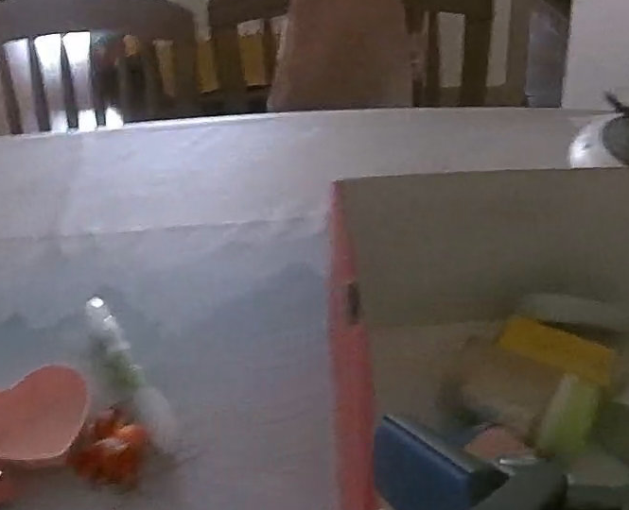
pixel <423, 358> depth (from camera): 0.403 m
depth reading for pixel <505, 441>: 0.321 m
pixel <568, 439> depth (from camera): 0.317 m
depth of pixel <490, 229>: 0.389 m
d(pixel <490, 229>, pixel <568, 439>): 0.126 m
